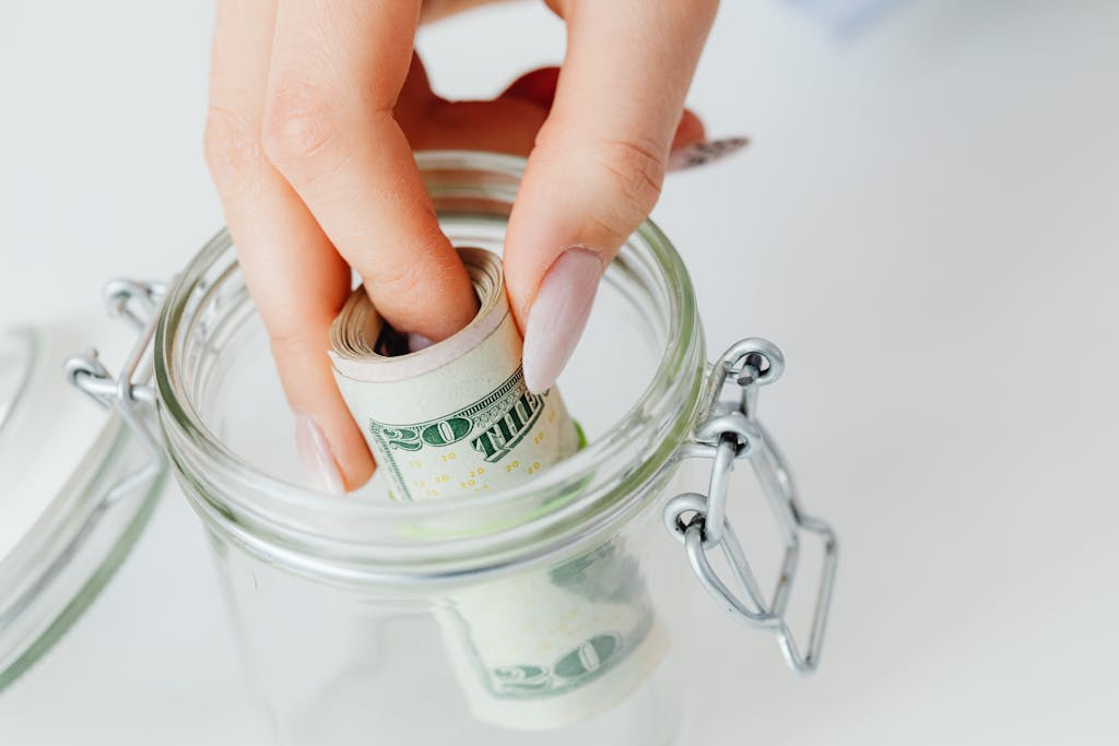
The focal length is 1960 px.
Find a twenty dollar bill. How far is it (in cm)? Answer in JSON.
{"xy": [481, 453], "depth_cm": 26.8}
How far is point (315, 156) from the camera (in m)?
0.259
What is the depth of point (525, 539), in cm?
26.0
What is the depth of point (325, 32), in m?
0.261
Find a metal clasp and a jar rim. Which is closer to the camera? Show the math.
Metal clasp: at (775, 484), depth ~ 30.1 cm
Jar rim: at (289, 500), depth ~ 25.9 cm
Compare the depths: 25.9 < 30.1
Closer: jar rim
